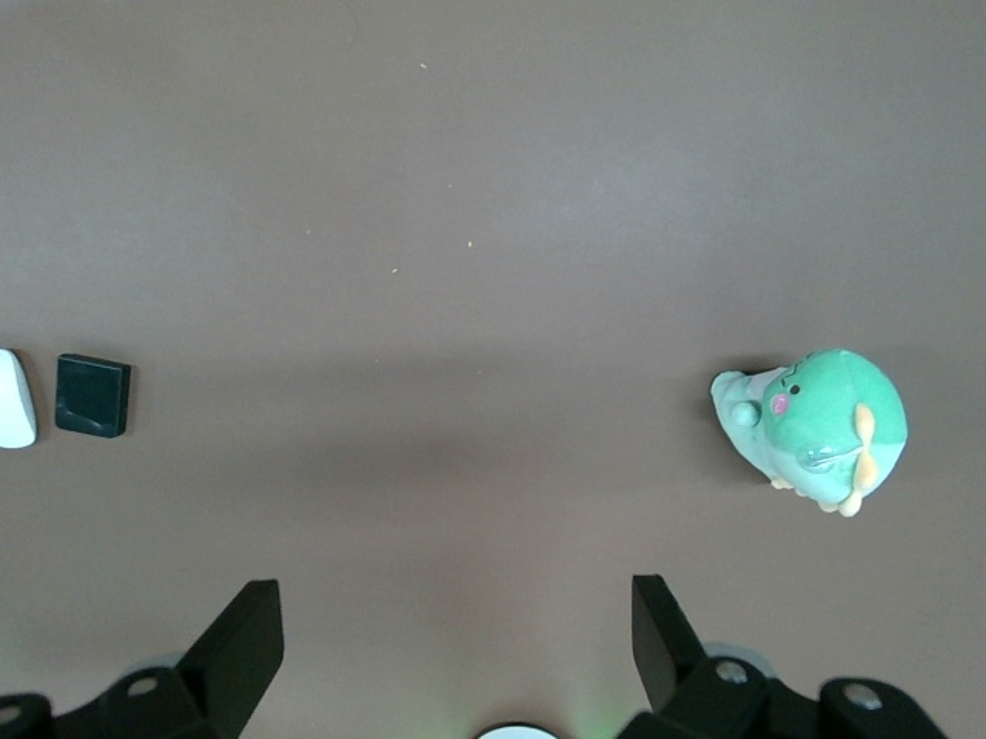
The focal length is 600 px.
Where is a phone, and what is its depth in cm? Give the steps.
Position in the image: (93, 394)
Endpoints: (56, 393), (128, 399)
Size in pixels = √((128 - 56)² + (399 - 393)²) = 72 px
Actual size ≈ 8.0 cm
Distance from the camera = focal length · actual size / size in pixels = 600 · 8.0 / 72 = 66.7 cm
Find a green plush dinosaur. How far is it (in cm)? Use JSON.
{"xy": [812, 427], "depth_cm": 45.6}
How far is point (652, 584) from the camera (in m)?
0.144
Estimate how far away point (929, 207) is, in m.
0.578
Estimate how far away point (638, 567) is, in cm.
66.6
